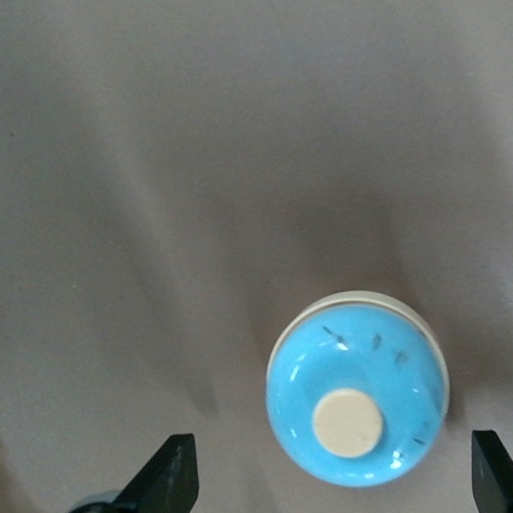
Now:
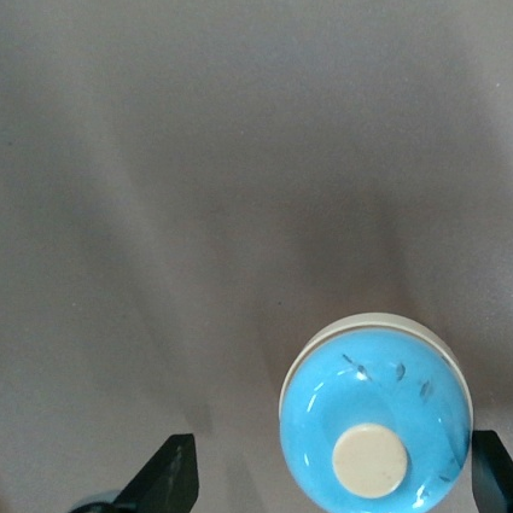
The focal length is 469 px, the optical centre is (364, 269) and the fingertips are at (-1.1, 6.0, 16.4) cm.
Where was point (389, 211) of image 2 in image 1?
[384, 206]
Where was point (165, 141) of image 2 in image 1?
[165, 134]
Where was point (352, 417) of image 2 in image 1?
[331, 383]
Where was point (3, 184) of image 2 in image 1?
[7, 172]
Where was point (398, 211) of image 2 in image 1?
[393, 206]
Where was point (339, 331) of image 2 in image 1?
[322, 307]
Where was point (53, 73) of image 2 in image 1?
[52, 67]
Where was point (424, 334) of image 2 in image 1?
[403, 311]
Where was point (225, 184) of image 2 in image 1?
[225, 176]
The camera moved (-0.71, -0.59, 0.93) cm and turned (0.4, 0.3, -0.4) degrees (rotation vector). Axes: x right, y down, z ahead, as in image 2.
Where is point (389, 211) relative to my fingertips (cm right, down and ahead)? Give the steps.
In image 1: (384, 206)
Lens distortion: small
Corrected for the turn = (384, 206) rotated by (-0.4, -0.3, 0.4) degrees = (382, 209)
Disparity in x = 382 - 389 = -7 px, too small to triangulate
Depth: about 15.5 cm
Right of the camera = (x - centre x) * depth / focal length = (389 - 364) * 15.5 / 469 = 0.8 cm
Down from the camera = (y - centre y) * depth / focal length = (211 - 269) * 15.5 / 469 = -1.9 cm
Offset = (right, down, depth) - fingertips = (0.8, -1.9, 15.5) - (-1.1, 6.0, 16.4) = (1.9, -7.9, -0.9) cm
Would closing now pinch that exact spot? no
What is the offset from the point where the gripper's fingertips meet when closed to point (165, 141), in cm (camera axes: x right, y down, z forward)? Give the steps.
In image 1: (165, 134)
Lens distortion: small
Corrected for the turn = (165, 134) rotated by (-0.4, -0.3, 0.4) degrees = (163, 136)
Disparity in y = 136 - 141 = -5 px, too small to triangulate
Depth: about 15.9 cm
Right of the camera = (x - centre x) * depth / focal length = (165 - 364) * 15.9 / 469 = -6.7 cm
Down from the camera = (y - centre y) * depth / focal length = (141 - 269) * 15.9 / 469 = -4.3 cm
Offset = (right, down, depth) - fingertips = (-6.7, -4.3, 15.9) - (-1.1, 6.0, 16.4) = (-5.6, -10.3, -0.5) cm
Would closing now pinch that exact spot? no
